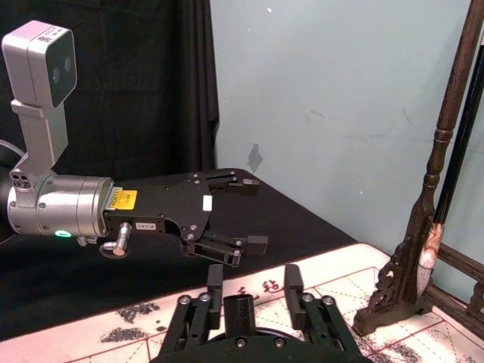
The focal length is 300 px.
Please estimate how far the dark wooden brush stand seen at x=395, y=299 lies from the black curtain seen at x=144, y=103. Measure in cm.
77.6 cm
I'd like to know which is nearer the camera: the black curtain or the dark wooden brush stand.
The dark wooden brush stand
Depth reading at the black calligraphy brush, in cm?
25.8 cm
